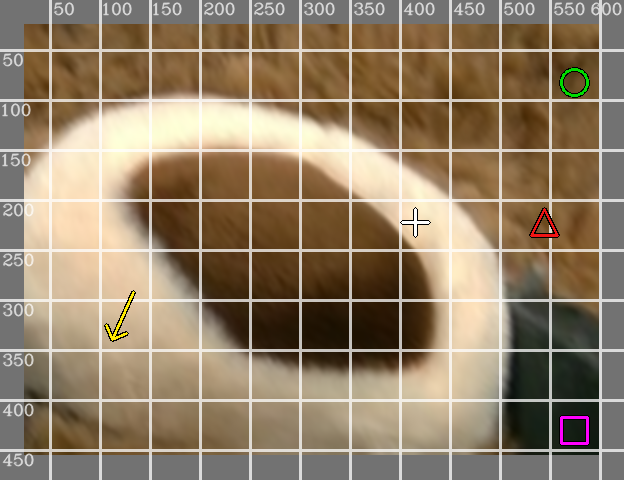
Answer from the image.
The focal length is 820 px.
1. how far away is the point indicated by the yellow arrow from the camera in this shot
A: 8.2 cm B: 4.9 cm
A
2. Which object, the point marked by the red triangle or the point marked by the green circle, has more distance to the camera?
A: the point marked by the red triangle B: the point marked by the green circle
B
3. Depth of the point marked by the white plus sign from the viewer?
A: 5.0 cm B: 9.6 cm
B
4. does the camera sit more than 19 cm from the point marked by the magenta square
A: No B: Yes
A
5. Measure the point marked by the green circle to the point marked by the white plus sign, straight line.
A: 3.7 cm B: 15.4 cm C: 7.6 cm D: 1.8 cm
C
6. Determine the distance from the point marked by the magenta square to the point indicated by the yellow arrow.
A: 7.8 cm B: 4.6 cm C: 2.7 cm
B
